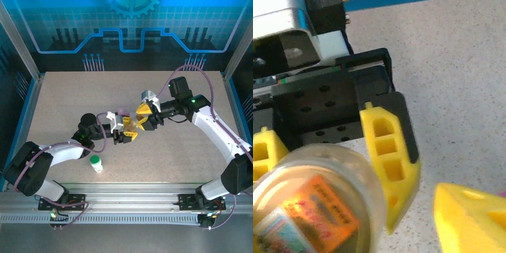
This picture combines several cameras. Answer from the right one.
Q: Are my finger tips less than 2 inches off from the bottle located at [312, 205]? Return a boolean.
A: True
